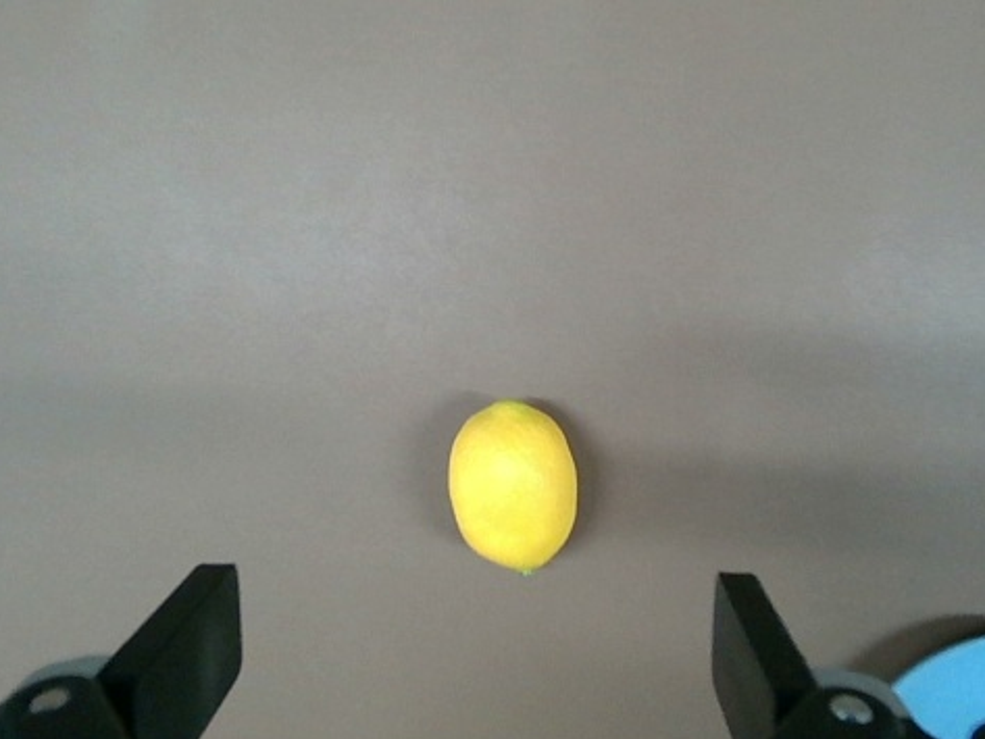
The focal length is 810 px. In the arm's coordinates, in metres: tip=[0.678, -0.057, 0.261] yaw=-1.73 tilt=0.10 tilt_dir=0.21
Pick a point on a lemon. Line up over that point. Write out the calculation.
Lemon: at (511, 463)
Spot straight below the gripper: (526, 444)
Error right in the picture ≈ -0.007 m
Error up in the picture ≈ -0.008 m
Picture right, in the arm's axes = (cos(yaw), sin(yaw)) = (cos(-1.73), sin(-1.73)) = (-0.159, -0.987)
Picture up, in the arm's axes = (-sin(yaw), cos(yaw)) = (0.987, -0.159)
Move = error right × picture right + error up × picture up = -0.007 × (-0.159, -0.987) + (-0.008) × (0.987, -0.159) = (-0.007, 0.008) m
Goal = tip + move = (0.678, -0.057) + (-0.007, 0.008) = (0.671, -0.049) m
Distance to move = √((-0.007)² + 0.008²) = 0.011 m
Lined up before moving (within 0.02 m)? 0.011 < 0.02, so yes
